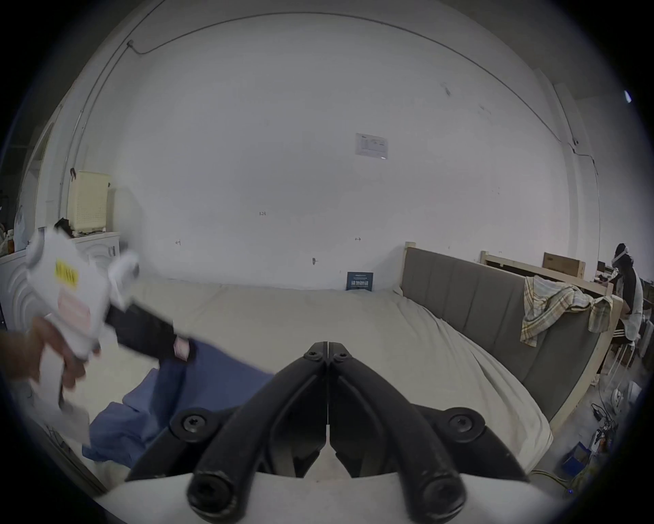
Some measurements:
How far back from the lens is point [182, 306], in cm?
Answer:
approx. 72 cm
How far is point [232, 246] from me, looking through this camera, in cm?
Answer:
approx. 115 cm
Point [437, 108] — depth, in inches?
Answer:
approx. 43 in
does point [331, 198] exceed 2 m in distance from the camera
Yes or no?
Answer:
no
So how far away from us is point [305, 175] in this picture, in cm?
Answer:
approx. 112 cm
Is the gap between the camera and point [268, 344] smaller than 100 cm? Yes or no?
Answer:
yes
